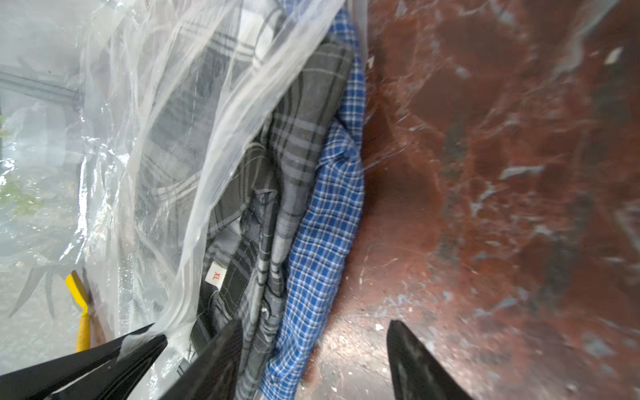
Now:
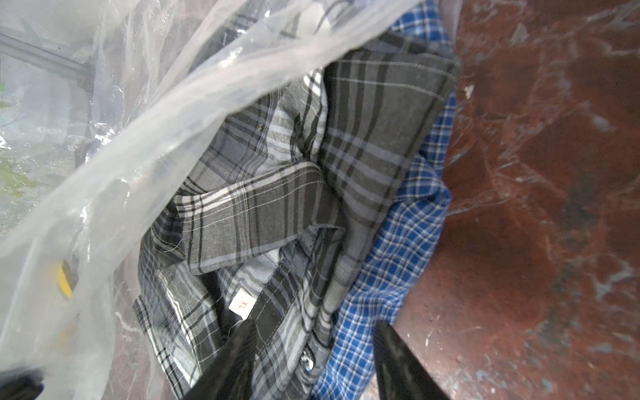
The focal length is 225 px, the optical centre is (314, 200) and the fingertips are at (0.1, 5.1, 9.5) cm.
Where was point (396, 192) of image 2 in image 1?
[317, 155]
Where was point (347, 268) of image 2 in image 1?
[285, 222]
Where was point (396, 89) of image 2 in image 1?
[308, 73]
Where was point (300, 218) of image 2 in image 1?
[246, 188]
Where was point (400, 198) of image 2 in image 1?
[323, 161]
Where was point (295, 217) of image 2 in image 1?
[243, 188]
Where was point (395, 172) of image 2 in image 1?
[312, 137]
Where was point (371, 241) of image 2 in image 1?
[302, 198]
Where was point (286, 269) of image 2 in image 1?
[248, 239]
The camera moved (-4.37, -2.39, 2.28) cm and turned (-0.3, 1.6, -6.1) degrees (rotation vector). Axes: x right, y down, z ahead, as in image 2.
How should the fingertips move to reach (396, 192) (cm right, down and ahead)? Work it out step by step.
In image 1: (317, 155)
Lens distortion: small
Corrected for the turn = (317, 155) rotated by (0.3, -1.6, 6.1) degrees = (316, 154)
Shift in x = 316 - 396 = -80 px
Pixels from centre = 316 - 314 = 2 px
Depth = (focal length × move right - pixels from centre × move ahead) / shift = (225 × (-4.37) - 2 × 2.28) / (-80) = (-983.25 - 4.56) / (-80) = -987.81 / (-80) = 12.3 cm
Right of the camera = (x - centre x) × depth / focal length = (396 - 314) × 12.3 / 225 = 4.5 cm
Down from the camera = (y - centre y) × depth / focal length = (192 - 200) × 12.3 / 225 = -0.4 cm
From the fingertips = (right, down, depth) - fingertips = (4.5, -0.4, 12.3) - (0.1, 5.1, 9.5) = (4.4, -5.5, 2.8) cm
Is that point where the fingertips would close? no
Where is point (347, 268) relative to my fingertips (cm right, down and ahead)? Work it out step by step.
In image 1: (285, 222)
Lens distortion: small
Corrected for the turn = (285, 222) rotated by (0.3, -1.6, 6.1) degrees = (276, 217)
Shift in x = 276 - 347 = -71 px
Pixels from centre = 276 - 314 = -38 px
Depth = (focal length × move right - pixels from centre × move ahead) / shift = (225 × (-4.37) - (-38) × 2.28) / (-71) = (-983.25 - (-86.64)) / (-71) = -896.61 / (-71) = 12.6 cm
Right of the camera ≈ 1.9 cm
Down from the camera ≈ 3.6 cm
From the fingertips = (right, down, depth) - fingertips = (1.9, 3.6, 12.6) - (0.1, 5.1, 9.5) = (1.8, -1.5, 3.1) cm
Is that point where the fingertips would close? no
